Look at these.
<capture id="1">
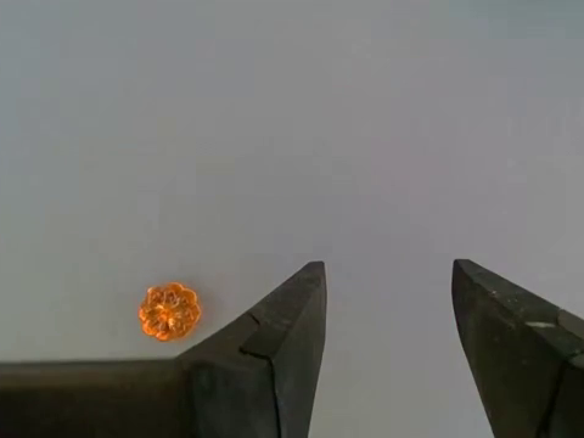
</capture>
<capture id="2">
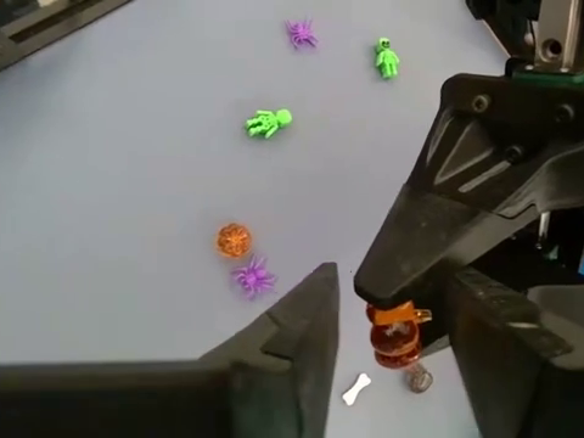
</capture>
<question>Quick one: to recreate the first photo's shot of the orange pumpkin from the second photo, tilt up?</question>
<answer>yes</answer>
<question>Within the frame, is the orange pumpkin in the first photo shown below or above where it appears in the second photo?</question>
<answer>below</answer>
